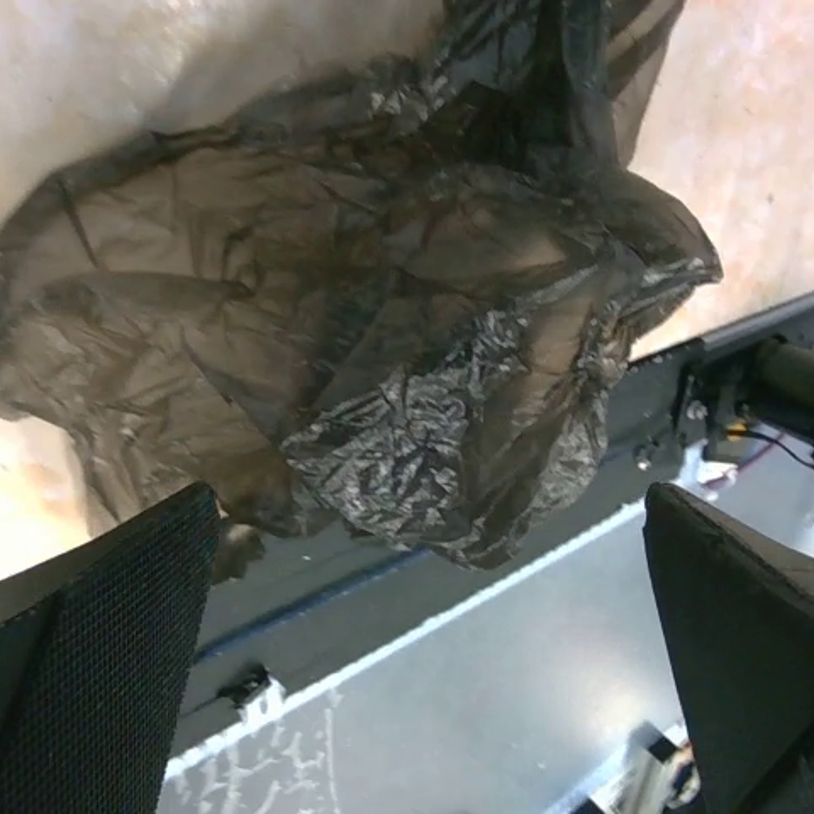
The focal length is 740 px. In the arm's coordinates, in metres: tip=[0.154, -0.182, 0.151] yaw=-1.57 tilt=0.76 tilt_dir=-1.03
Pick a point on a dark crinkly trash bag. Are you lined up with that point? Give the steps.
Dark crinkly trash bag: at (321, 301)
Spot straight below the gripper: (383, 467)
Offset right in the picture ≈ 0.006 m (measured in the arm's xy plane; from this camera angle, the point appears left of the landing spot)
Offset up in the picture ≈ 0.027 m
Picture right, in the arm's axes = (cos(yaw), sin(yaw)) = (cos(-1.57), sin(-1.57)) = (0.001, -1.000)
Picture up, in the arm's axes = (-sin(yaw), cos(yaw)) = (1.000, 0.001)
Move = offset right × picture right + offset up × picture up = 0.006 × (0.001, -1.000) + 0.027 × (1.000, 0.001) = (0.027, -0.006) m
New position = tip + move = (0.154, -0.182) + (0.027, -0.006) = (0.181, -0.188) m
Length of the move = √(0.027² + (-0.006)²) = 0.028 m
Lined up (within 0.02 m)? 0.028 ≥ 0.02, so no
